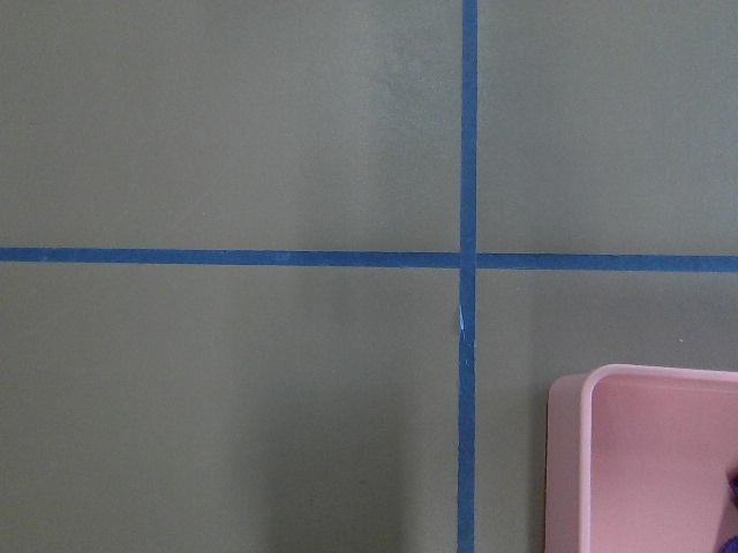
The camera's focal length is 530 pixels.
What's the distance between the spot at pixel (x=360, y=251) and the spot at pixel (x=102, y=362) in centimetres? No need to be exact.
Answer: 19
How far away does the spot at pixel (x=102, y=362) sit from the point where this was shot in centimetres? No need to be exact.
Answer: 36
distance from the spot at pixel (x=308, y=536) to the spot at pixel (x=467, y=440) in centimetres? No need to be exact.
Answer: 12
